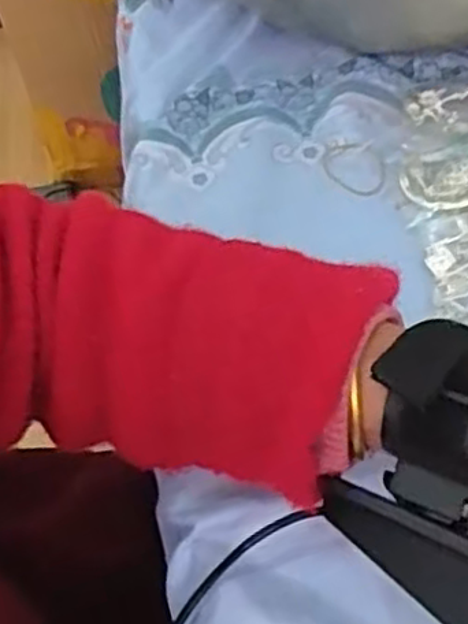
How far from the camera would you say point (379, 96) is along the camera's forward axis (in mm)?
459

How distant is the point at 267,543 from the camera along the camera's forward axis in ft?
1.10

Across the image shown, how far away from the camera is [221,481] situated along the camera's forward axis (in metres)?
0.35

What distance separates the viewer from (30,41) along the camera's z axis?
1.78 m

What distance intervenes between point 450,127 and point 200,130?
13.9cm

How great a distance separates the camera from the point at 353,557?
32.8 centimetres

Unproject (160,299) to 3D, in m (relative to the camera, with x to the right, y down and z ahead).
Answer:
(-0.023, -0.005, 0.277)

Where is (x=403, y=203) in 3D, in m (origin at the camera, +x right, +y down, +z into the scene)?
(0.087, -0.056, 0.418)

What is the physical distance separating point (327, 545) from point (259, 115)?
24.4 centimetres

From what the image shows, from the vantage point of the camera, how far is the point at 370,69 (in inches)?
18.15

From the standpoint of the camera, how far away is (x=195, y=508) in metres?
0.34

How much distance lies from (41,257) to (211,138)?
0.19 m

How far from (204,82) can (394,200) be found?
0.13 meters

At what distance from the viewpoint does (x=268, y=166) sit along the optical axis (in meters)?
0.45

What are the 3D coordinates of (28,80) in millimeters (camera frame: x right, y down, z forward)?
(-446, -514, 1858)

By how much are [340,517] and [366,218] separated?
0.18 meters

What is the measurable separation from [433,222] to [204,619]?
0.692 ft

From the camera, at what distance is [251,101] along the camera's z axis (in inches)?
18.65
